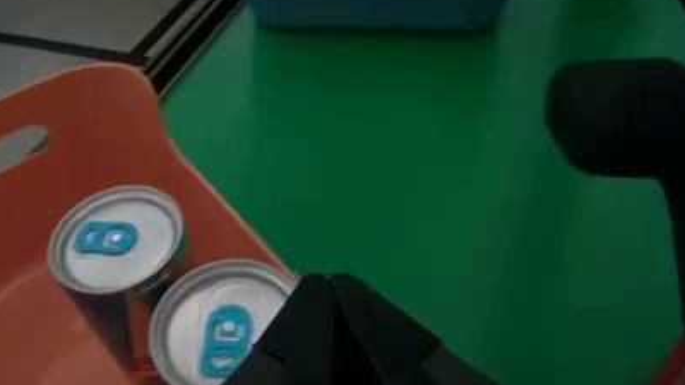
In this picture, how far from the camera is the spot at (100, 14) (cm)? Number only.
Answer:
229.6
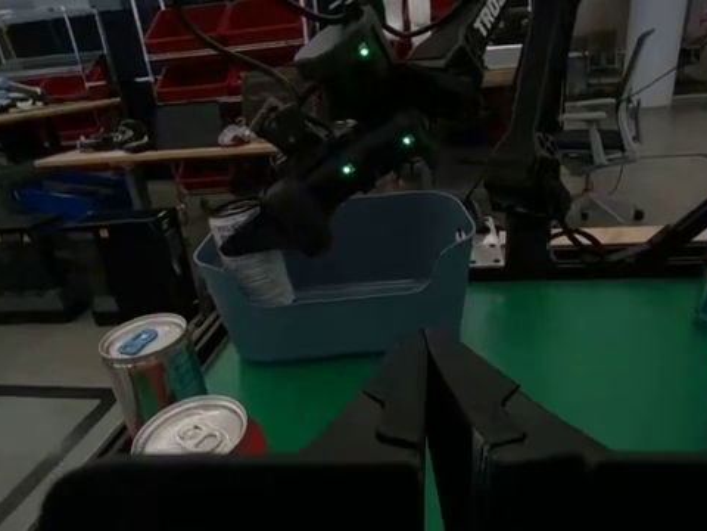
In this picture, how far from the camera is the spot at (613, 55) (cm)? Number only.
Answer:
434.1
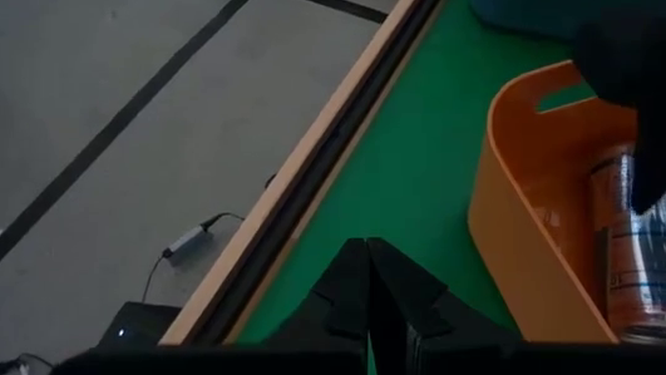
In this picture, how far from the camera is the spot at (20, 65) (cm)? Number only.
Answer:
162.9
